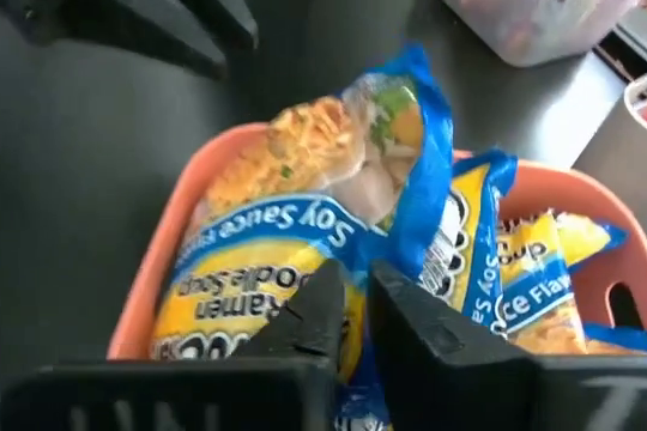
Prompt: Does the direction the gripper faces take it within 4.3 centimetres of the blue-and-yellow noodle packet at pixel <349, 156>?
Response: Yes

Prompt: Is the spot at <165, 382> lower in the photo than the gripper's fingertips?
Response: Yes.

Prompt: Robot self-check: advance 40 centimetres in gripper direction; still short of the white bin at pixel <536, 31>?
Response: No

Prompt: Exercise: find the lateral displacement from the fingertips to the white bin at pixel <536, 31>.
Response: That's 17.1 centimetres to the right.

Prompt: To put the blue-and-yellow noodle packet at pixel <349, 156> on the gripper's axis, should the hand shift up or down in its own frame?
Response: Move up.

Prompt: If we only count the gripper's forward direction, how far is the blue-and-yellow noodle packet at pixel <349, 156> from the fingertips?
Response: Still 2.8 centimetres.

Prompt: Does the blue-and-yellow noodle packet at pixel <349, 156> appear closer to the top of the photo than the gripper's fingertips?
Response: Yes.

